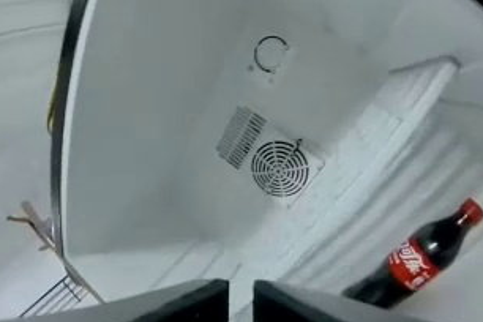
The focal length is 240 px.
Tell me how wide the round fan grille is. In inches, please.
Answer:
3.4
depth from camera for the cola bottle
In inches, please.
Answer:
9.1
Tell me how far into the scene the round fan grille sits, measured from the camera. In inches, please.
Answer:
12.9
